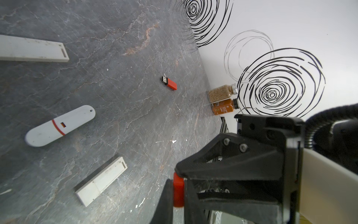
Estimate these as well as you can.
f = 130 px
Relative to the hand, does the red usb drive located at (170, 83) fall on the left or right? left
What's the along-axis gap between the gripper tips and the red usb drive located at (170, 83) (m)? 0.238
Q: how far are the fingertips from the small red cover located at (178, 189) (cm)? 0.9
